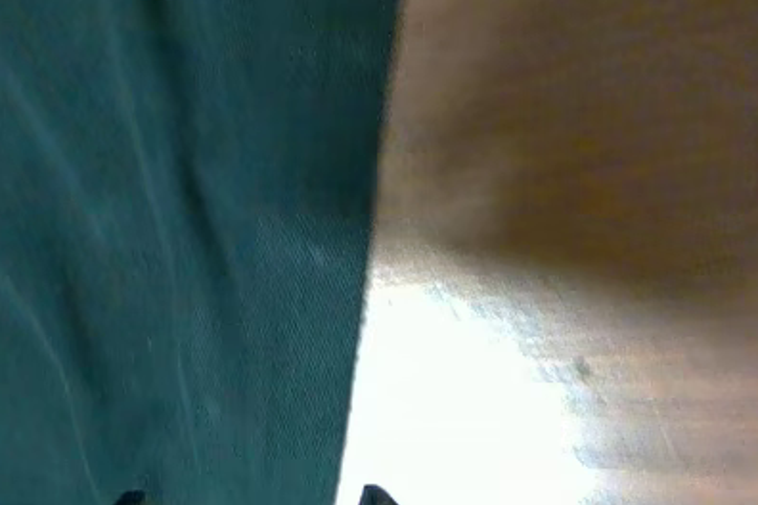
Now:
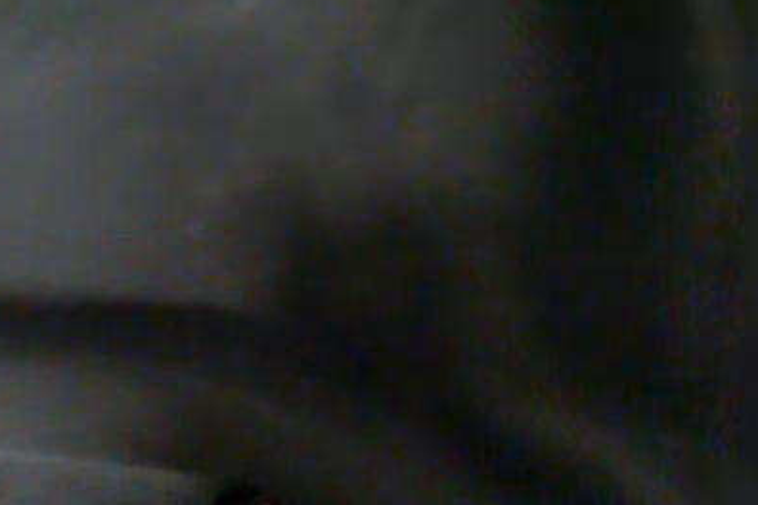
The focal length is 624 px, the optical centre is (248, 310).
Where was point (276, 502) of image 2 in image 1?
on the gripper
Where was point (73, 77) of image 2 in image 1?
out of view
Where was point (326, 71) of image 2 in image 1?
out of view
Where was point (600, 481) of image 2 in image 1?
out of view
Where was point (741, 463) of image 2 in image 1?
out of view
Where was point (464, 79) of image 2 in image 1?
out of view
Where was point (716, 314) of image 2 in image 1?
out of view
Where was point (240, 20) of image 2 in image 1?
out of view
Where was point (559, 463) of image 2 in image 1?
out of view
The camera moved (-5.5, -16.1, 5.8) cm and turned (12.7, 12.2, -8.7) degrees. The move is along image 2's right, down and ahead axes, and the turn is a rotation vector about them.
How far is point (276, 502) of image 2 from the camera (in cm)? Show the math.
Match in image 1: it moves with the camera, so can't triangulate
Depth ≈ 9.9 cm
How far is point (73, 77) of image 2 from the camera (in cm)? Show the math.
Match in image 1: out of view, so can't triangulate
Depth ≈ 10.5 cm
